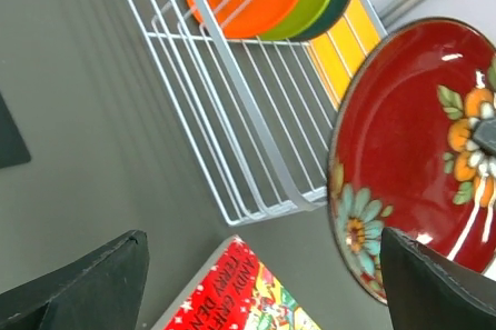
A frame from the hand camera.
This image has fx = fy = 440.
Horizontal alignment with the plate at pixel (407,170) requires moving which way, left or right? My answer: right.
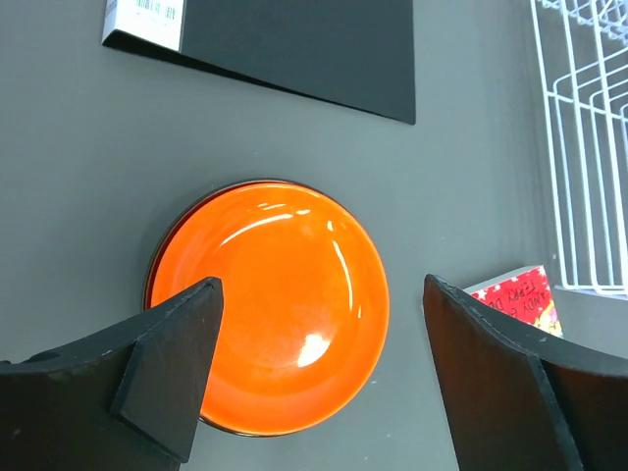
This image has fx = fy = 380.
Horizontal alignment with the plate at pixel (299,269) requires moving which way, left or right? My answer: left.
